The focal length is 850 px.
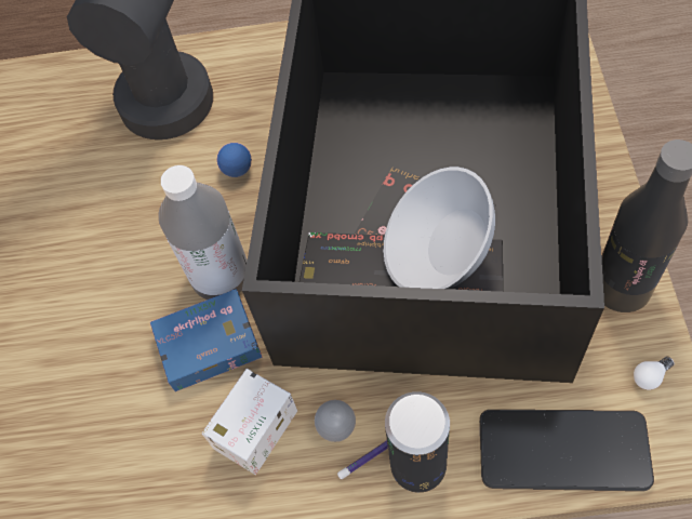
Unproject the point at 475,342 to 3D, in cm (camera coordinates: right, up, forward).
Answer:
(11.7, -7.5, 76.8)

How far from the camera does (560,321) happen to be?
28.11 inches

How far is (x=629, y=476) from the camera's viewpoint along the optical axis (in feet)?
2.548

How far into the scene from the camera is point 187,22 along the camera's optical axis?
2.199 metres

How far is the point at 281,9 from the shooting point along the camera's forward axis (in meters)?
2.194

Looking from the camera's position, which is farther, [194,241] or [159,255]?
[159,255]

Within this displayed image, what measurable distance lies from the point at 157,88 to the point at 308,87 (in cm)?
17.9

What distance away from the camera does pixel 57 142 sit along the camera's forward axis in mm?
1035

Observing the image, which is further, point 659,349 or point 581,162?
point 659,349

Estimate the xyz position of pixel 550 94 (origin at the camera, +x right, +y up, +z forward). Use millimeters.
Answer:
(243, 196, 1004)

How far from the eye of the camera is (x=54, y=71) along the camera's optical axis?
1092mm

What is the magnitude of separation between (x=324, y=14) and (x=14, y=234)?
1.431 ft

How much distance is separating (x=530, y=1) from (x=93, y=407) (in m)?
0.630

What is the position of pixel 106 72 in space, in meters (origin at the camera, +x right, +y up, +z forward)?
(-0.307, 0.239, 1.084)

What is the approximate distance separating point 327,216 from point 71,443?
0.358m

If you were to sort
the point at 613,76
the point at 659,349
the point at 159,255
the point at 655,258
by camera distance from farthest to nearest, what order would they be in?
the point at 613,76 > the point at 159,255 > the point at 659,349 > the point at 655,258

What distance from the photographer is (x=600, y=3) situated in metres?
2.111

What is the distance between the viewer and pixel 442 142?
983 mm

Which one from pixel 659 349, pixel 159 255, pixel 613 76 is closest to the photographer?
pixel 659 349

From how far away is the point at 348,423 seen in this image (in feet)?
2.619

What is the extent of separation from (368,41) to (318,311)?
397 millimetres

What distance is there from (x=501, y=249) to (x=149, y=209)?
409 millimetres
